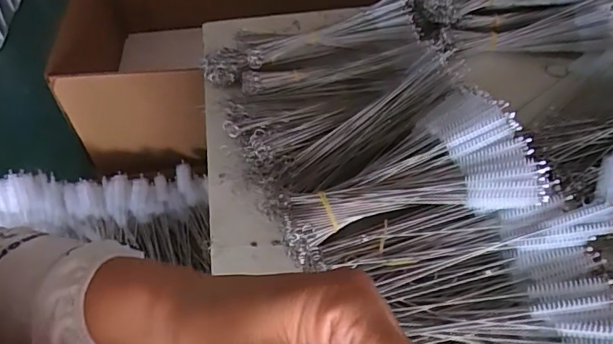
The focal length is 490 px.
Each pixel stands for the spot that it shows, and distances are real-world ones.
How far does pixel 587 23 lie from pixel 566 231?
30.6 cm

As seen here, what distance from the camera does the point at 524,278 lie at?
36.6 centimetres

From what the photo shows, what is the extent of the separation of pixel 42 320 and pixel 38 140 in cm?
177.3

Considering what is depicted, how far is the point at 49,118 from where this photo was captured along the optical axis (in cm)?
176.8

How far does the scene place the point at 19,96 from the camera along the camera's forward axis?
1748mm

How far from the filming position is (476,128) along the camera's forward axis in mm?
387

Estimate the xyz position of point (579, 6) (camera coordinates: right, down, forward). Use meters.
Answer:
(0.311, -0.189, 0.560)

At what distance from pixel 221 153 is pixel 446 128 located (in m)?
0.206

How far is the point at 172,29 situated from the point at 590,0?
85.8 cm

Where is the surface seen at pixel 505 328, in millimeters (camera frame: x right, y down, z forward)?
(138, 108, 340)

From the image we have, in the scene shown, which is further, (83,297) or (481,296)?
(481,296)

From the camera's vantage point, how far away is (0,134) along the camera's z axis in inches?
70.01

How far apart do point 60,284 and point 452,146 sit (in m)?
0.291

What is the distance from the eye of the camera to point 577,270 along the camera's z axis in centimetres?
36.2

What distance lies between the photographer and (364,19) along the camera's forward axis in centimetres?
55.8

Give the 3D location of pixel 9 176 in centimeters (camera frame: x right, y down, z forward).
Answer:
(-43.2, 0.7, 71.7)

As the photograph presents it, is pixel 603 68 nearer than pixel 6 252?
No

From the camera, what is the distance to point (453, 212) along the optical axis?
389 millimetres

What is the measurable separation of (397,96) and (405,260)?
0.164 meters

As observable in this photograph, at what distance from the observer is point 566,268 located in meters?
0.363

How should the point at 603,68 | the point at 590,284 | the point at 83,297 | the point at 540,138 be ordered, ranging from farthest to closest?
1. the point at 603,68
2. the point at 540,138
3. the point at 590,284
4. the point at 83,297

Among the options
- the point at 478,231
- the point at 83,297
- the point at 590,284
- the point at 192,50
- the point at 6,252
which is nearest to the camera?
the point at 83,297

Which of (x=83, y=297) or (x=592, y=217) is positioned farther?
(x=592, y=217)
